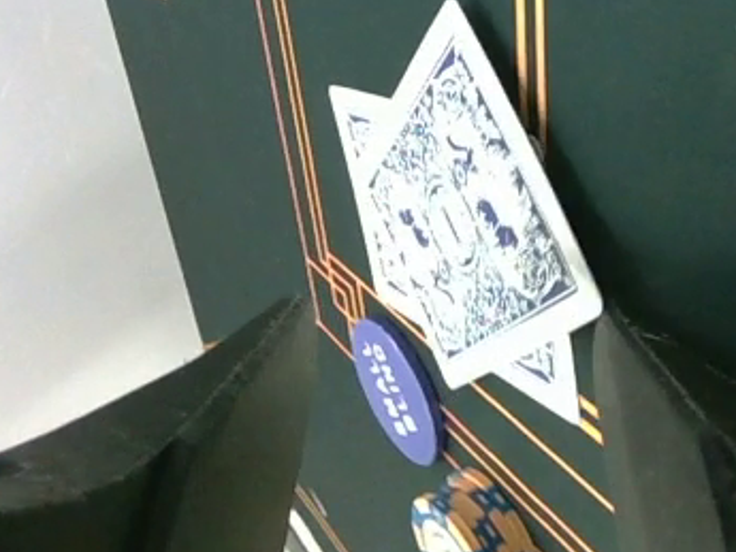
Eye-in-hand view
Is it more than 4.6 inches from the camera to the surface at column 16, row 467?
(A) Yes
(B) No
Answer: (B) No
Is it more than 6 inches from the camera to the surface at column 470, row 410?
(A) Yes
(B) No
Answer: (A) Yes
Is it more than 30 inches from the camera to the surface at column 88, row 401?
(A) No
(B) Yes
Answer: (A) No
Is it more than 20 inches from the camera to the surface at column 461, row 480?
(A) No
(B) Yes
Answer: (A) No
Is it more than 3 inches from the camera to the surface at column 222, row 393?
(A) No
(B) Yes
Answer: (B) Yes
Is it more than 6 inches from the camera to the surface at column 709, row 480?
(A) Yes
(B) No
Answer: (B) No
